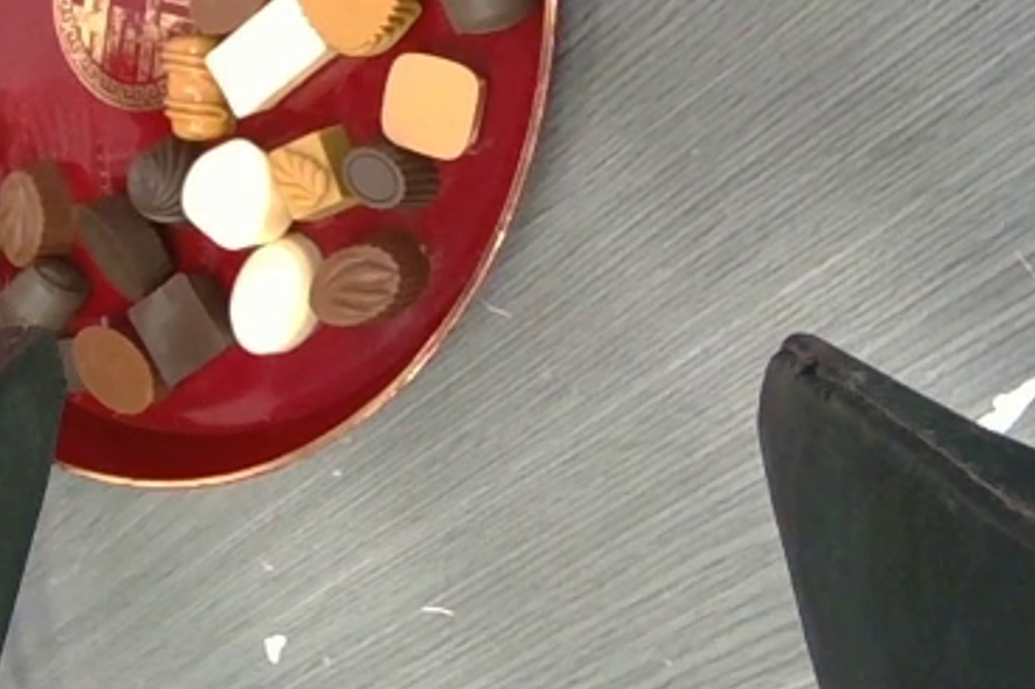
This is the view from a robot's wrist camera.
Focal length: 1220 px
Prompt: To widen the gap between the gold emblem and the tan square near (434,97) by moving only the tan square, should it be shoved right or left in the image?
Response: right

Prompt: Claim one: the tan square sits left of the gold emblem. Claim two: the tan square sits right of the gold emblem. Which claim is false, the second claim or the first claim?
Response: the first claim

